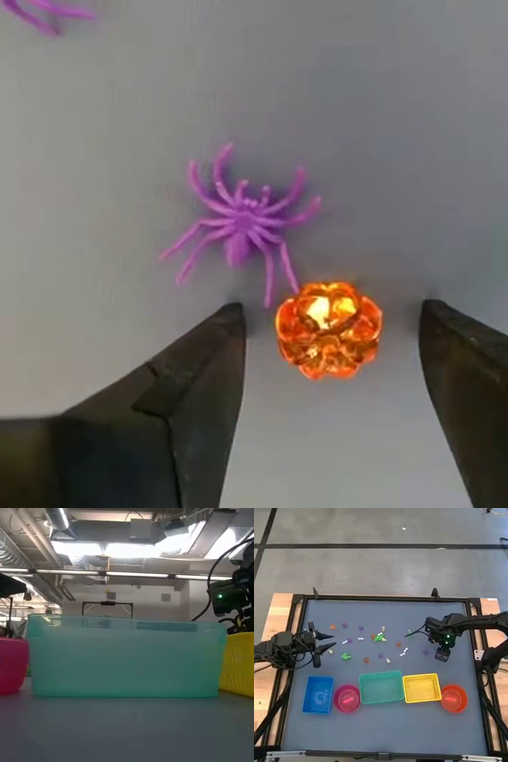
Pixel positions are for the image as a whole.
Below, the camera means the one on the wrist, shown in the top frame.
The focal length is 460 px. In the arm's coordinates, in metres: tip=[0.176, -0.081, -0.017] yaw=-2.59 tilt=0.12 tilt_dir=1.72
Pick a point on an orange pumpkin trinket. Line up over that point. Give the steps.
Orange pumpkin trinket: pixel (328, 329)
Where the gripper would land: (329, 330)
Gap right in the picture: about -0.001 m
Gap up in the picture: about 0.008 m
Picture right, in the arm's axes = (cos(yaw), sin(yaw)) = (cos(-2.59), sin(-2.59)) = (-0.852, -0.524)
Picture up, in the arm's axes = (-sin(yaw), cos(yaw)) = (0.524, -0.852)
Move = gap right * picture right + gap up * picture up = -0.001 * (-0.852, -0.524) + 0.008 * (0.524, -0.852) = (0.005, -0.006) m
Goal = tip + move = (0.176, -0.081) + (0.005, -0.006) = (0.181, -0.087) m
Distance to move = sqrt(0.005^2 + (-0.006)^2) = 0.008 m
Lined up to begin with (within 0.02 m)? 0.008 < 0.02, so yes
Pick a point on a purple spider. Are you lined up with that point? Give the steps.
Purple spider: pixel (242, 223)
Where the gripper would land: (329, 330)
Gap right in the picture: about -0.019 m
Gap up in the picture: about 0.030 m
Picture right, in the arm's axes = (cos(yaw), sin(yaw)) = (cos(-2.59), sin(-2.59)) = (-0.852, -0.524)
Picture up, in the arm's axes = (-sin(yaw), cos(yaw)) = (0.524, -0.852)
Move = gap right * picture right + gap up * picture up = -0.019 * (-0.852, -0.524) + 0.030 * (0.524, -0.852) = (0.032, -0.016) m
Goal = tip + move = (0.176, -0.081) + (0.032, -0.016) = (0.208, -0.097) m
Distance to move = sqrt(0.032^2 + (-0.016)^2) = 0.036 m
Lined up (within 0.02 m)? 0.036 >= 0.02, so no
